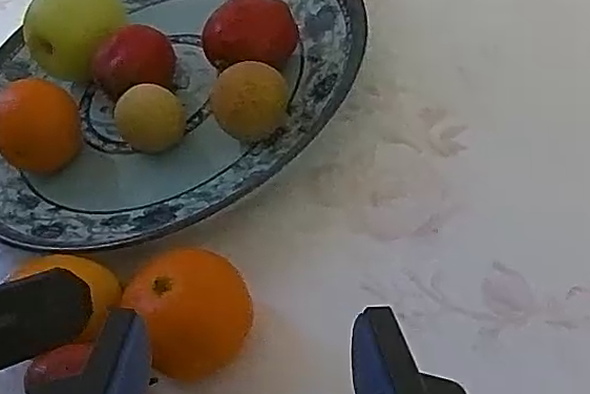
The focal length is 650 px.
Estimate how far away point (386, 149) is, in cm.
20.8
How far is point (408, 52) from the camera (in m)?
0.236
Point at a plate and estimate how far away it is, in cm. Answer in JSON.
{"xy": [109, 200], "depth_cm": 22.3}
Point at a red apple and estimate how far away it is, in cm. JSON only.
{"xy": [250, 24], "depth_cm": 22.5}
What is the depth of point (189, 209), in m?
0.202
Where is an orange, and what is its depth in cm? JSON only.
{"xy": [191, 299], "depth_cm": 15.9}
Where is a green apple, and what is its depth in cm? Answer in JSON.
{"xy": [75, 15], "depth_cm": 24.9}
